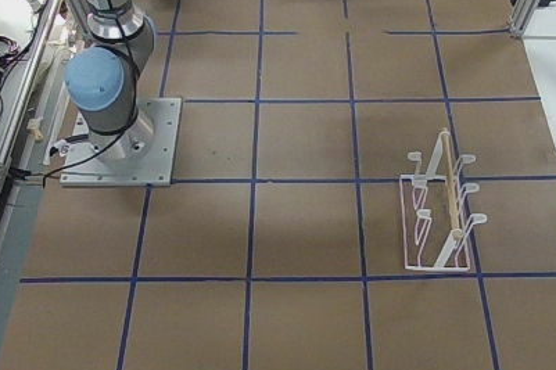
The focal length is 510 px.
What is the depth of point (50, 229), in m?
1.121
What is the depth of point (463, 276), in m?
1.060
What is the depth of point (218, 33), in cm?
141.7
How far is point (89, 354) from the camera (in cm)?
99.0
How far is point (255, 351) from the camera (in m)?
0.991
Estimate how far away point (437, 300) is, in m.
1.038
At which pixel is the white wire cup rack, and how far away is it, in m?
(436, 229), 1.117 m
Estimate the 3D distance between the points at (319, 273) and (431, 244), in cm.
24.9
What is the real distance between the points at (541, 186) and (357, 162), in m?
0.422
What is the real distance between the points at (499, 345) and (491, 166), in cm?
42.0
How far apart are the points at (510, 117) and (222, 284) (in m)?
0.809
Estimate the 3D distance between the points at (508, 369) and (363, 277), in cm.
32.1
